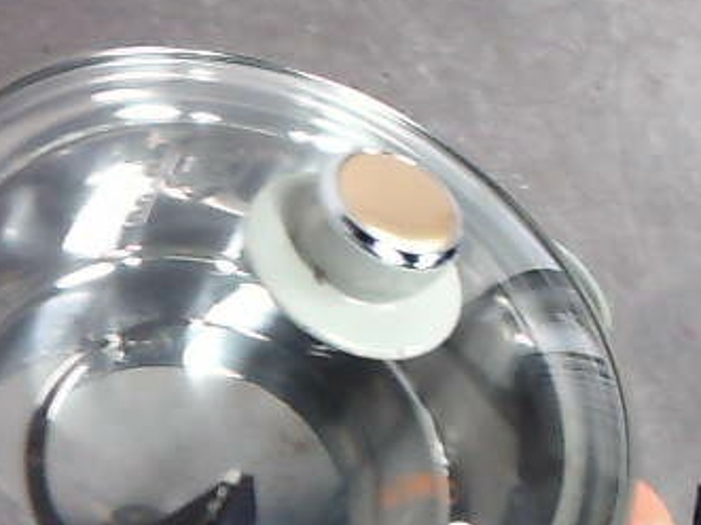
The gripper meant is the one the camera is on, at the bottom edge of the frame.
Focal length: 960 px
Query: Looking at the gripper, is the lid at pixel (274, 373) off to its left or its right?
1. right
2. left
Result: 2
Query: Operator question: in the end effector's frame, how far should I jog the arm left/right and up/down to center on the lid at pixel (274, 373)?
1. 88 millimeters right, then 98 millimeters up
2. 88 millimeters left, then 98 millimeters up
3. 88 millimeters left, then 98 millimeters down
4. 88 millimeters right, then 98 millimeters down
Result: 3
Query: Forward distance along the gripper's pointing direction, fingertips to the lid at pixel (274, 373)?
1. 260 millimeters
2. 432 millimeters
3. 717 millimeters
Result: 1
